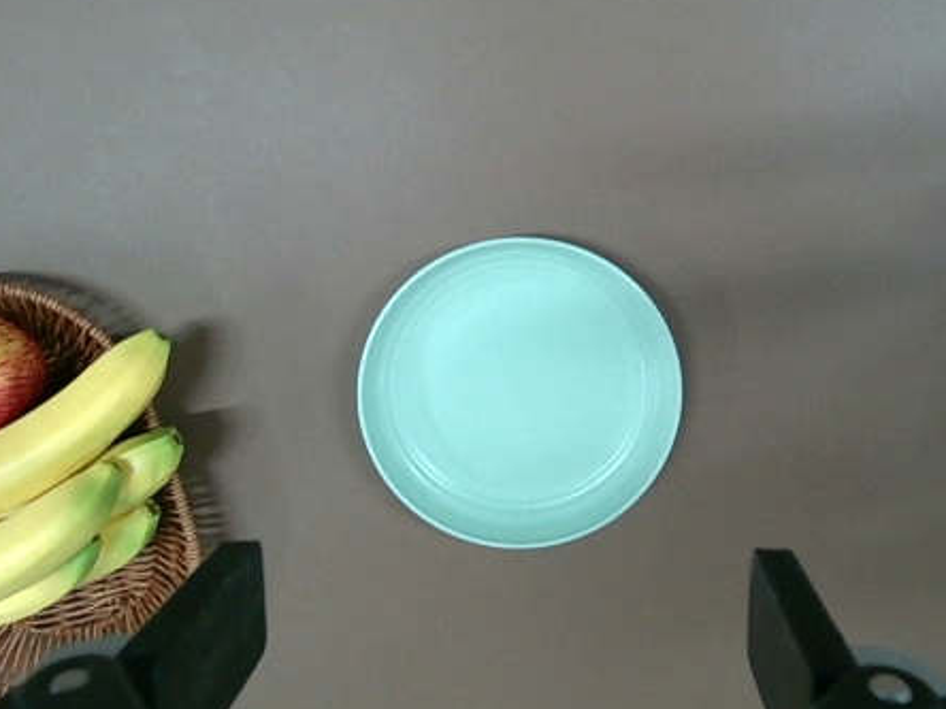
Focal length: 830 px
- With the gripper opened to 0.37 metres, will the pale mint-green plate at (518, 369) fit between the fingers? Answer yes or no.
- Yes
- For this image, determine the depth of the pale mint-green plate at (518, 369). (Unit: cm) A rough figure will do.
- The pale mint-green plate at (518, 369) sits about 52 centimetres away.
